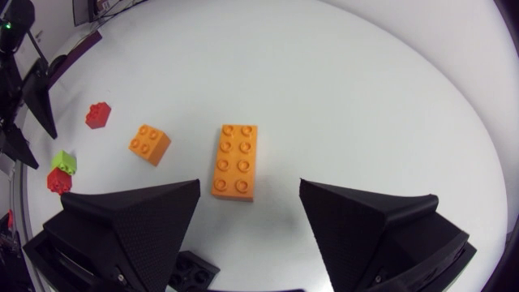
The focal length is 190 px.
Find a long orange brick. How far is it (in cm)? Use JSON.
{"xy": [235, 159], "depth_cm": 14.5}
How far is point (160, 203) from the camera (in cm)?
6.8
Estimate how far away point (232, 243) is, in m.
0.128
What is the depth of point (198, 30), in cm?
30.2
